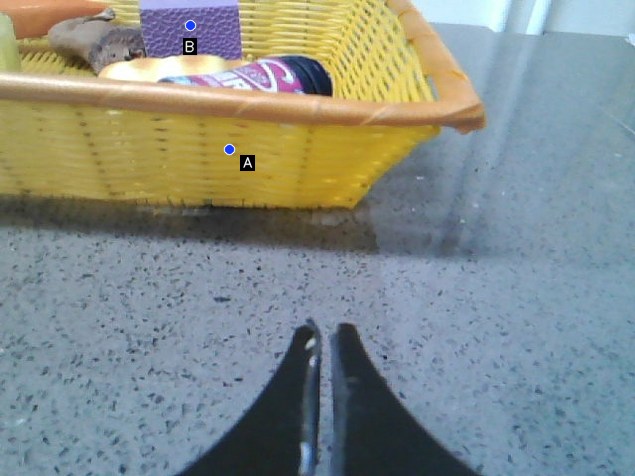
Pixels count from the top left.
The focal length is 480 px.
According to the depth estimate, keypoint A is 185mm from the camera.
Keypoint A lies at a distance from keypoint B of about 151mm.
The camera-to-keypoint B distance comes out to 296mm.
